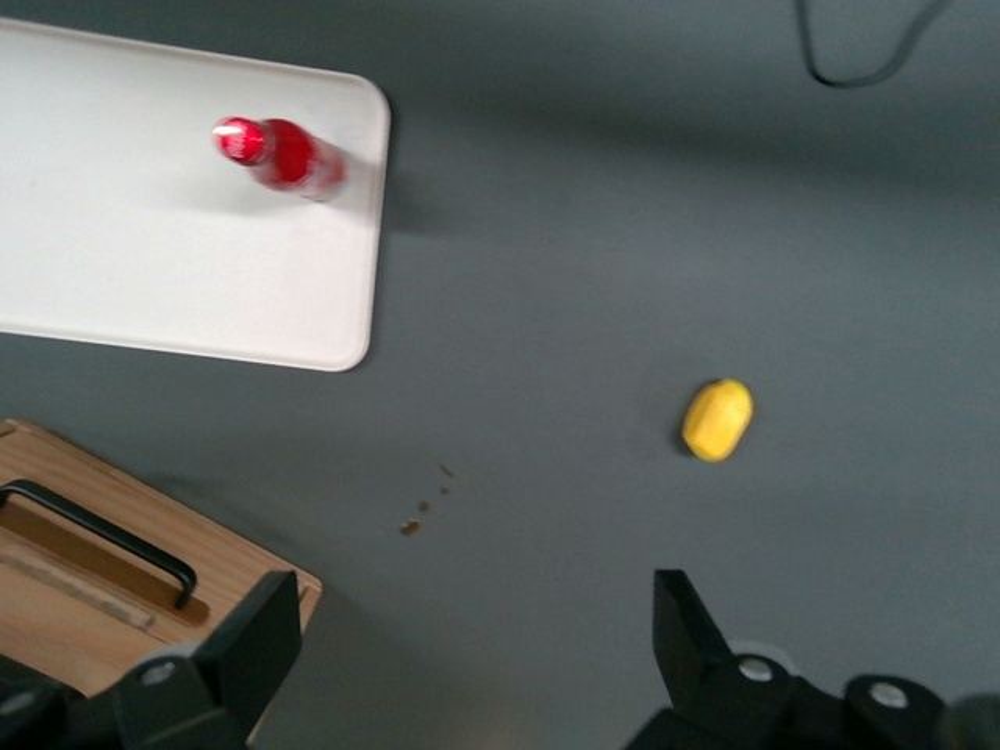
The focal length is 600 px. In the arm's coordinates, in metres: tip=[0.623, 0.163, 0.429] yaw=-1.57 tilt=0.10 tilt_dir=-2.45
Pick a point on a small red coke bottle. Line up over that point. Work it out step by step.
Small red coke bottle: pixel (282, 155)
Spot straight below the gripper: (471, 339)
Error right in the picture ~ -0.124 m
Error up in the picture ~ 0.152 m
Picture right, in the arm's axes = (cos(yaw), sin(yaw)) = (cos(-1.57), sin(-1.57)) = (0.001, -1.000)
Picture up, in the arm's axes = (-sin(yaw), cos(yaw)) = (1.000, 0.001)
Move = error right * picture right + error up * picture up = -0.124 * (0.001, -1.000) + 0.152 * (1.000, 0.001) = (0.152, 0.124) m
Target = tip + move = (0.623, 0.163) + (0.152, 0.124) = (0.775, 0.287) m
Length of the move = sqrt(0.152**2 + 0.124**2) = 0.196 m
Lined up before the move (within 0.02 m)? 0.196 >= 0.02, so no
